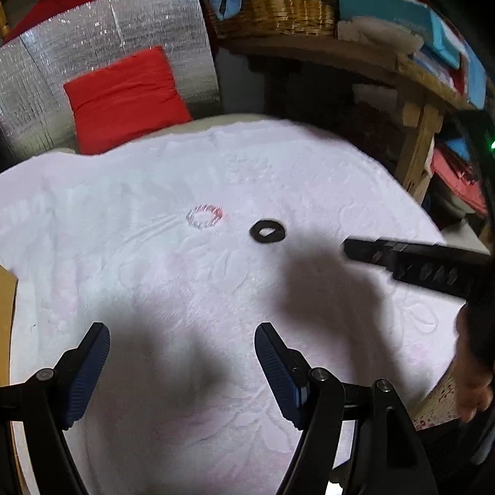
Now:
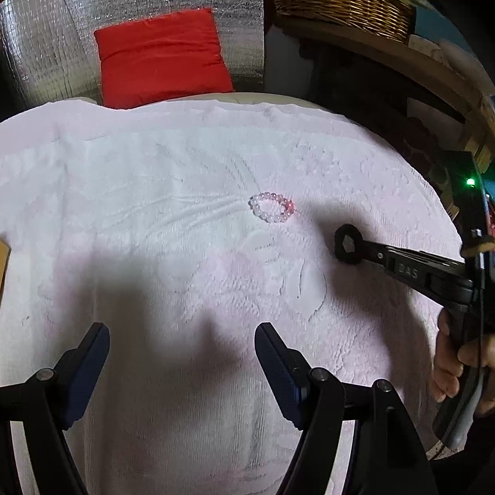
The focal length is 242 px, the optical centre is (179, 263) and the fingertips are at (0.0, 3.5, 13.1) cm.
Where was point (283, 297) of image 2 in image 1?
[210, 280]
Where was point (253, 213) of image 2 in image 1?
[188, 224]
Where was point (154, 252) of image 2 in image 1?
[118, 264]
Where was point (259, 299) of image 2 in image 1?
[191, 284]
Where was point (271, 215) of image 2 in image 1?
[203, 222]
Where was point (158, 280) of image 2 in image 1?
[120, 283]
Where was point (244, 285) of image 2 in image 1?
[180, 276]
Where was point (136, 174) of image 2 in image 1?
[106, 212]
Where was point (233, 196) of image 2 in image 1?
[174, 215]
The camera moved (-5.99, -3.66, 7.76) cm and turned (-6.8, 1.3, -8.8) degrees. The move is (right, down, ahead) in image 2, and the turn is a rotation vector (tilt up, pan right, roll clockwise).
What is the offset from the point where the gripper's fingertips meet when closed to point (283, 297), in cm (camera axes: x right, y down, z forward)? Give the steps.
Match in image 1: (210, 280)
Lens distortion: too large to triangulate
Depth ≈ 18.8 cm
Right of the camera ≈ 8.7 cm
Down from the camera ≈ 2.9 cm
Offset = (right, down, depth) − fingertips = (8.7, 2.9, 18.8) − (0.0, 3.5, 13.1) = (8.7, -0.6, 5.7) cm
Would closing now pinch that exact spot? no
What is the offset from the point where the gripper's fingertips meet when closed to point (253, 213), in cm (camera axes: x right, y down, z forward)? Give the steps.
Match in image 1: (188, 224)
Lens distortion: small
Corrected for the turn = (188, 224) rotated by (6.8, -1.3, 8.8) degrees = (191, 195)
Shift in x = 191 − 253 = -62 px
Pixels from centre = 191 − 179 = 12 px
Depth = (focal length × move right − pixels from centre × move ahead) / shift = (242 × (-5.99) − 12 × 7.76) / (-62) = (-1449.58 − 93.12) / (-62) = -1542.7 / (-62) = 24.9 cm
Right of the camera ≈ 7.9 cm
Down from the camera ≈ -5.3 cm
Offset = (right, down, depth) − fingertips = (7.9, -5.3, 24.9) − (0.0, 3.5, 13.1) = (7.9, -8.8, 11.8) cm
Would closing now pinch that exact spot? no
